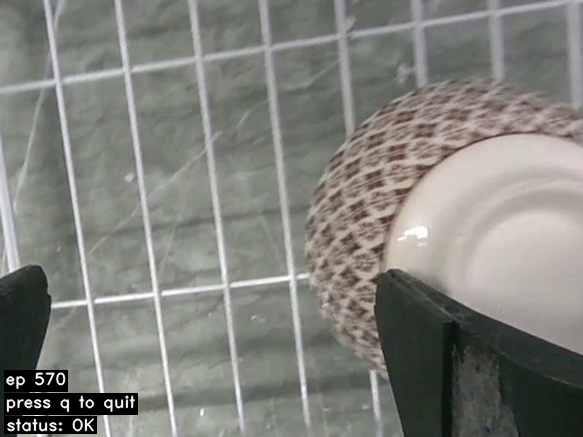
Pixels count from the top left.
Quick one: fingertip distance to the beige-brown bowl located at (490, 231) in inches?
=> 2.8in.
